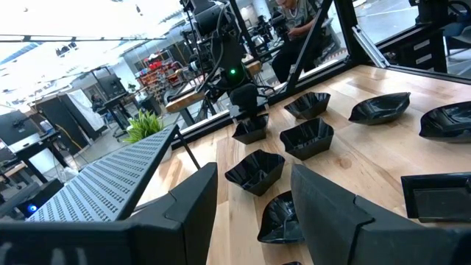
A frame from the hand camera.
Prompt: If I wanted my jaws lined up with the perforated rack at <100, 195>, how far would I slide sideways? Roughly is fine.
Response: Left: 8 in

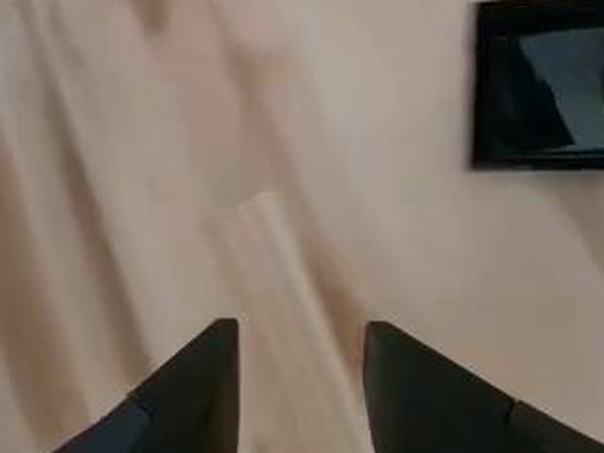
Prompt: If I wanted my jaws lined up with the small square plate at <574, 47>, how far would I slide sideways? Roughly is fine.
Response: Right: 4 in

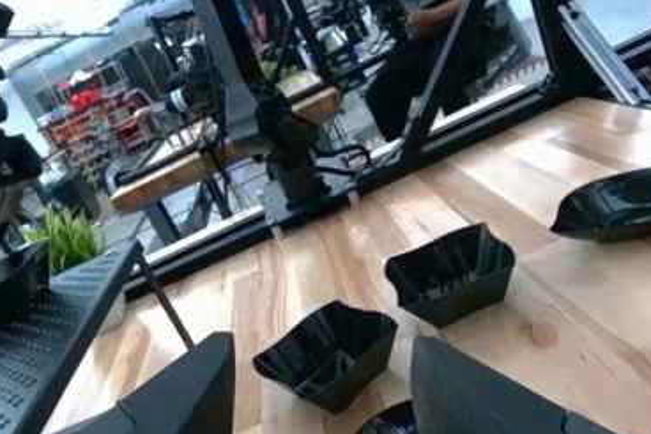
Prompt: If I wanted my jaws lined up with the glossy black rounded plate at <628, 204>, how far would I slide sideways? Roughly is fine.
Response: Right: 10 in

